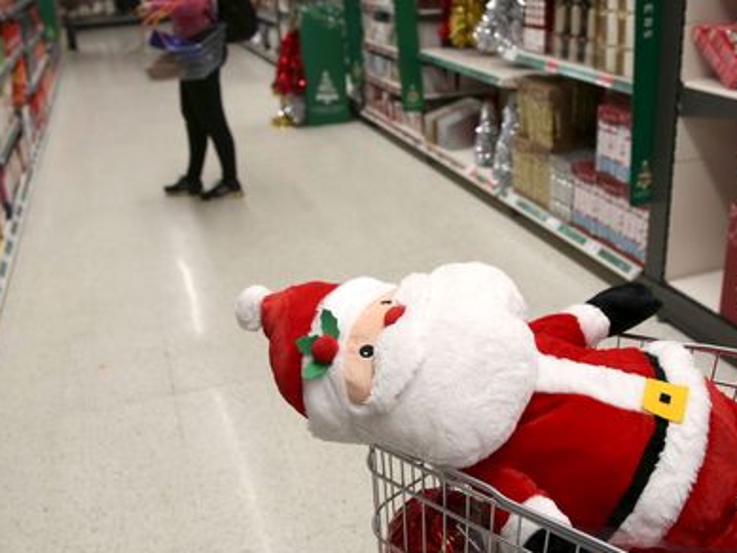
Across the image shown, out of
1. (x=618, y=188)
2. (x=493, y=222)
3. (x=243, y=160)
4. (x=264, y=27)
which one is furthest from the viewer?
(x=264, y=27)

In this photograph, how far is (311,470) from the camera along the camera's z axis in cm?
231

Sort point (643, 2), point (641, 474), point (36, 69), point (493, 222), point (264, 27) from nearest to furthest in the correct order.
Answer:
point (641, 474) → point (643, 2) → point (493, 222) → point (36, 69) → point (264, 27)

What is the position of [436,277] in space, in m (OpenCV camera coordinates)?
(0.09, 0.00, 1.09)

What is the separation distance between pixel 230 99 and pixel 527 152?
4.84 metres

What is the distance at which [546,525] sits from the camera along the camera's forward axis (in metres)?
0.88

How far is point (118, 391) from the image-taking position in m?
2.83

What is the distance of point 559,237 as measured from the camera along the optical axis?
3.91 metres

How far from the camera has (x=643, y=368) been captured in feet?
3.65

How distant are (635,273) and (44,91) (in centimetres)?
684

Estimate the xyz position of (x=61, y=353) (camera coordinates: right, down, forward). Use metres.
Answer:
(-1.17, 0.29, 3.15)

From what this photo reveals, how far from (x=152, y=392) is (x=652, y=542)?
209 centimetres

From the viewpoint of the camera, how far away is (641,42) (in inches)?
107

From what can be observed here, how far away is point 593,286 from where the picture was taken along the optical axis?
3376 millimetres

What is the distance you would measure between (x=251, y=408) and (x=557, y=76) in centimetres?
232

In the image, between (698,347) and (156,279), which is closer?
(698,347)

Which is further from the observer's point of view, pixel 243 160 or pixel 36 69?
pixel 36 69

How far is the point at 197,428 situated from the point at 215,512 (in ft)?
1.42

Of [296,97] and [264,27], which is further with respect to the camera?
[264,27]

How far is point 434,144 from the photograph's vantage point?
17.4 feet

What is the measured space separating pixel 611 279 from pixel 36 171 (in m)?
4.29

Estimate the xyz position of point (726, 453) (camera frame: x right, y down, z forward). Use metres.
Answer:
(0.47, 0.23, 1.05)

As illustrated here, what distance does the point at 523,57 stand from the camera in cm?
382
